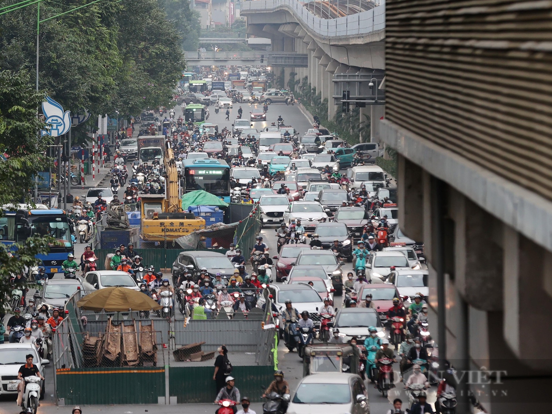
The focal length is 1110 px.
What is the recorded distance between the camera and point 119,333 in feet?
81.6

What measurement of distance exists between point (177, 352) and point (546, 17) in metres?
20.6

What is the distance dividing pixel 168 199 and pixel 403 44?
110 feet

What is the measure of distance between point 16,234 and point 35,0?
25.9 feet

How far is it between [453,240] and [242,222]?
32.4m

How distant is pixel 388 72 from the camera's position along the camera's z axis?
12.2m

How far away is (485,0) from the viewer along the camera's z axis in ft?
24.3

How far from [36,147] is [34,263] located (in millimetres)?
17832

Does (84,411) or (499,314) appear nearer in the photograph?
(499,314)

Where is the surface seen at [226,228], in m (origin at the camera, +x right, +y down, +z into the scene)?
(-1.81, 0.80, 40.85)

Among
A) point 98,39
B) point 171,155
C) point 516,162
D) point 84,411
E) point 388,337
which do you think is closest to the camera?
point 516,162

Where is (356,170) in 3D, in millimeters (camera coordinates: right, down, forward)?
(4198, -1922, 57710)

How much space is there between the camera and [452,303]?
1011cm

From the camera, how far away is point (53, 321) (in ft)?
88.4

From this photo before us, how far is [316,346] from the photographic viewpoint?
73.8ft

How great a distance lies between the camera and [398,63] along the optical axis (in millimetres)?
11417

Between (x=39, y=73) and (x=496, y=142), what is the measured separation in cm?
4762

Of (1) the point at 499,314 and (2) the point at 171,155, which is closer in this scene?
(1) the point at 499,314

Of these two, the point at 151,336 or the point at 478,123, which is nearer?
the point at 478,123

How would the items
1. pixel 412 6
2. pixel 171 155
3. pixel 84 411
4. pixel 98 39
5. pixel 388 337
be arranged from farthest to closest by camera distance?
pixel 98 39 > pixel 171 155 > pixel 388 337 > pixel 84 411 > pixel 412 6

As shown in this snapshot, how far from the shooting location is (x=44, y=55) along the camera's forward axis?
173ft

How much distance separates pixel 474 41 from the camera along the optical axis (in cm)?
763

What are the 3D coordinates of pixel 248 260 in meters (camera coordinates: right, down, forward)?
(-1.00, 1.96, 40.79)
